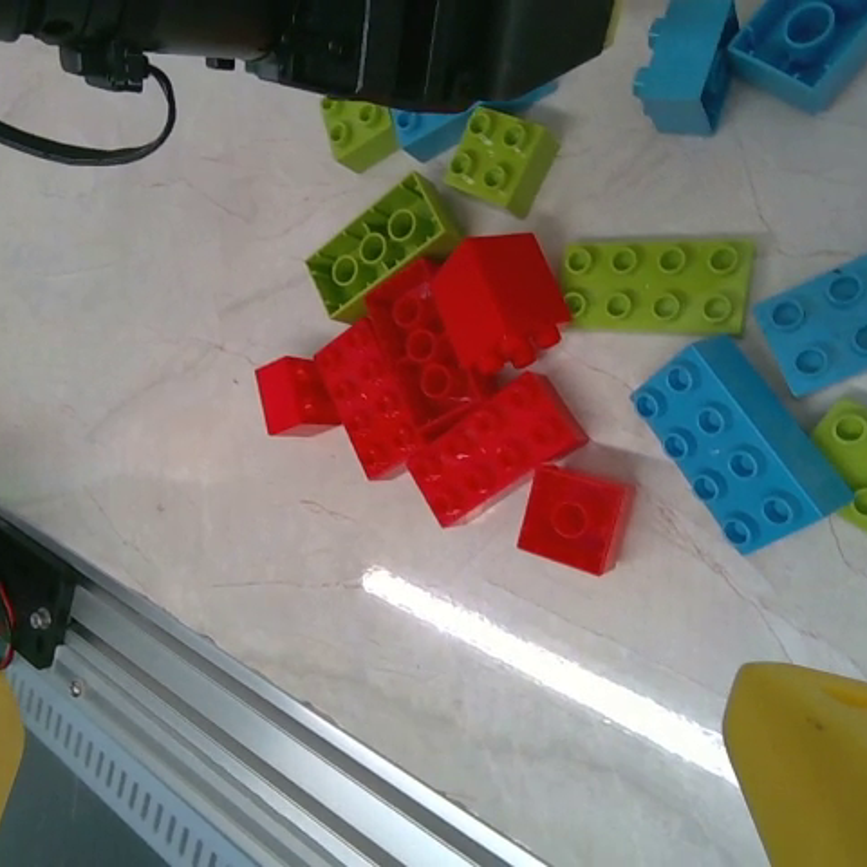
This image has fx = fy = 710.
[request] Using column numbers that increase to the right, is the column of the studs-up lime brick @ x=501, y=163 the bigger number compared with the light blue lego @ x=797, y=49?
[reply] no
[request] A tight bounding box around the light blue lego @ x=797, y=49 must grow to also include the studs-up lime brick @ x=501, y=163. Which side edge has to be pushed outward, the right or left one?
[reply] left
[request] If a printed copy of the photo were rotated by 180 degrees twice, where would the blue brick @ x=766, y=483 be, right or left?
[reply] right
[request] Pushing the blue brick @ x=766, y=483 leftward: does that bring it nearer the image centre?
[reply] yes
